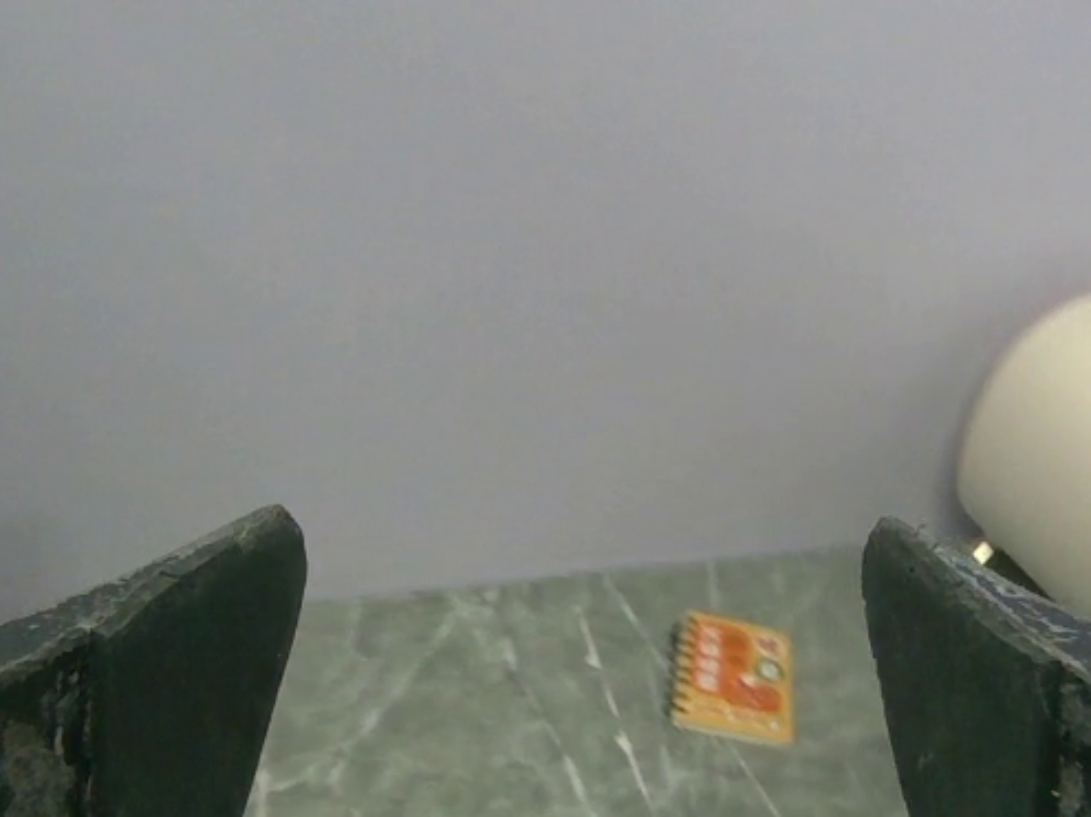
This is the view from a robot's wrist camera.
**Question:** Would tapping the orange notepad seen at (735, 701) from the left move it closer to the middle of the image?
**Answer:** no

**Question:** In standard image coordinates, is the x value of the orange notepad seen at (735, 701) less than half the image width?
**Answer:** no

